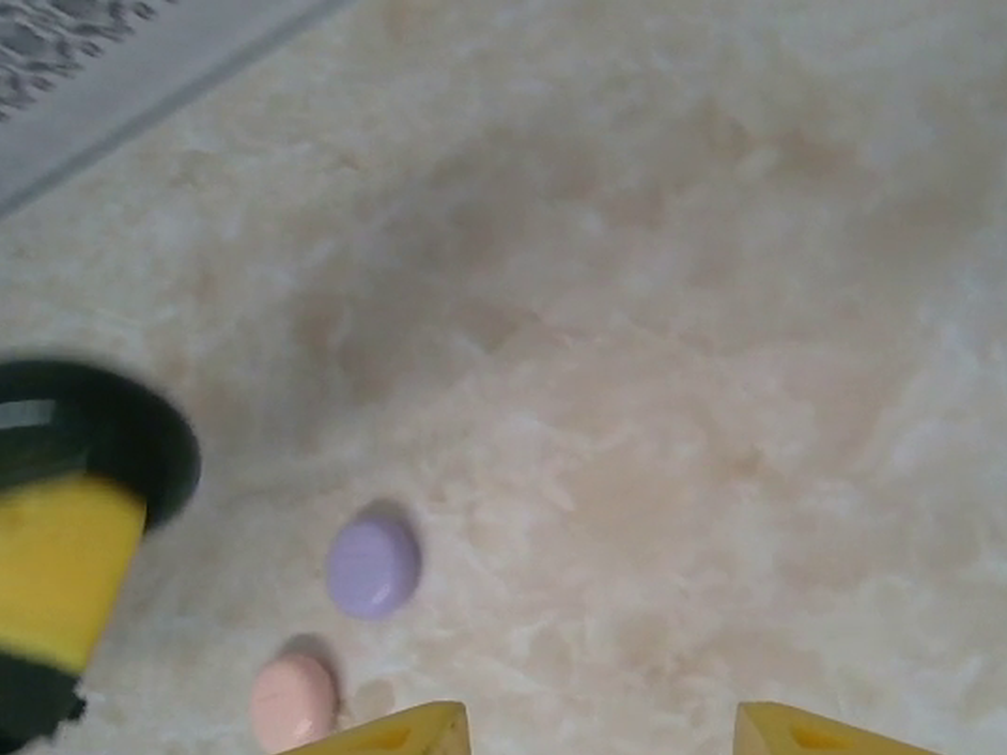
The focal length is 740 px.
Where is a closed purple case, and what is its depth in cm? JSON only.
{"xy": [374, 564], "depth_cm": 34.7}
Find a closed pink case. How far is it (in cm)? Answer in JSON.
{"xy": [294, 699], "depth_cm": 35.8}
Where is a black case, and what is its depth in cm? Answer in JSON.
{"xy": [151, 440], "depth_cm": 15.1}
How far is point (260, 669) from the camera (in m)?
0.396
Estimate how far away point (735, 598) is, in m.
0.286
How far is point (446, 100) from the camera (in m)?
0.407
